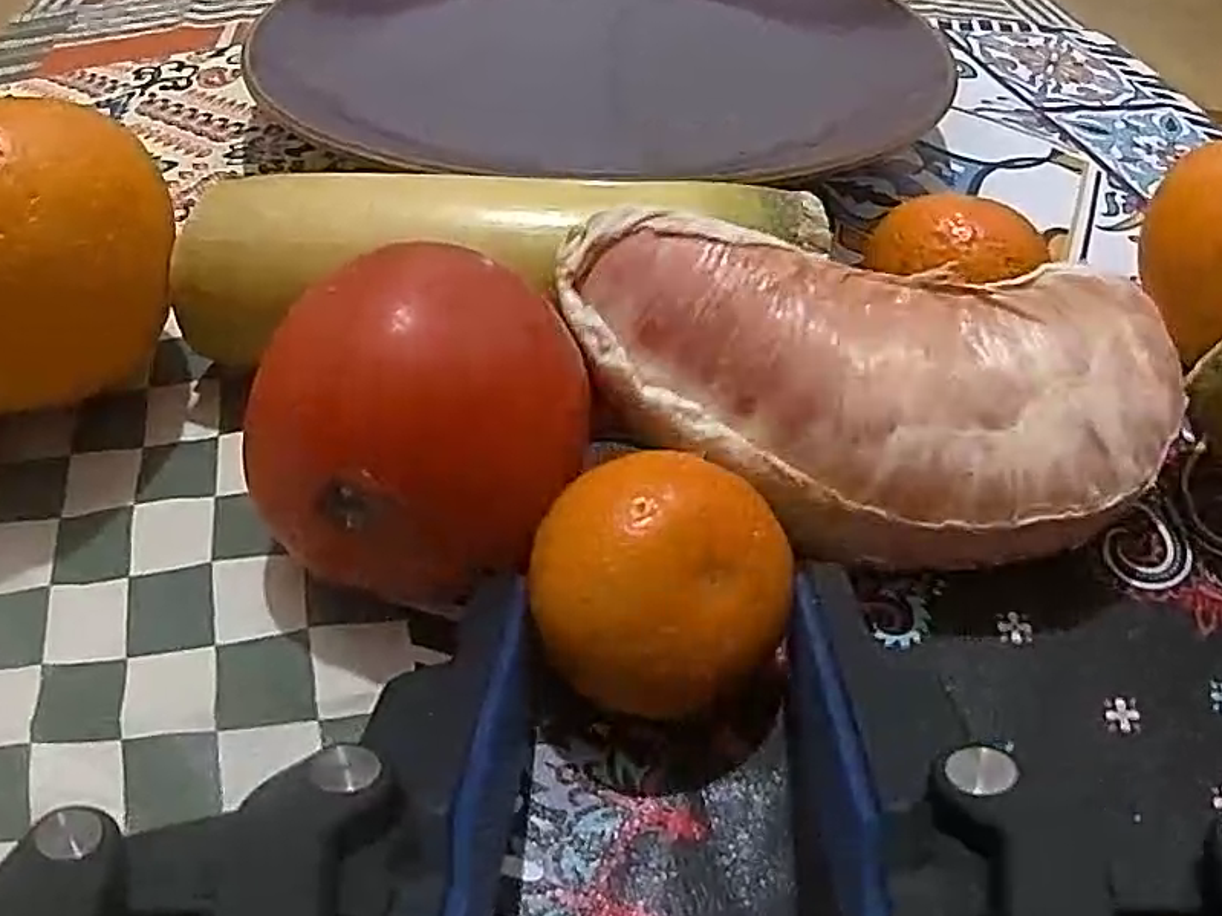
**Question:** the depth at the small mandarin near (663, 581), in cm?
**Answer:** 10.5

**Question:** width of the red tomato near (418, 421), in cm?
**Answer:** 4.2

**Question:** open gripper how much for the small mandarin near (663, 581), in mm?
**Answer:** 32

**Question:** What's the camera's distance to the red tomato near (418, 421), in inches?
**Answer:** 4.3

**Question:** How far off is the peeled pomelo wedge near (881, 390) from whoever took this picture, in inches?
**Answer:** 5.0

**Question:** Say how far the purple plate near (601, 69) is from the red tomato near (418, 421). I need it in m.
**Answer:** 0.170

